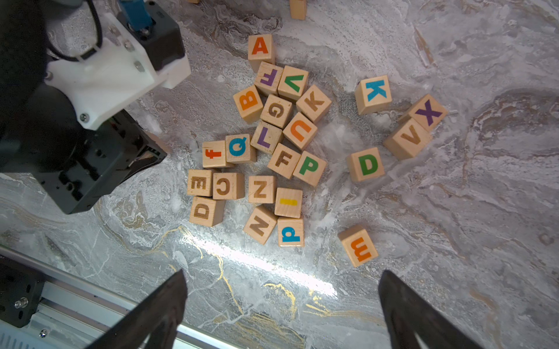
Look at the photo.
The extra depth of the surface at (175,254) over the surface at (452,194) is 0.035 m.
The surface at (217,278) has a depth from the camera of 0.257 m.
Relative to the camera, the surface at (319,320) sits at a depth of 0.239 m.
Relative to the camera, the surface at (50,89) sits at a depth of 0.126 m.
Along the camera's viewing axis, the surface at (181,61) is 0.161 m out.
Seen from the camera, the surface at (499,324) lies at a depth of 0.217 m.
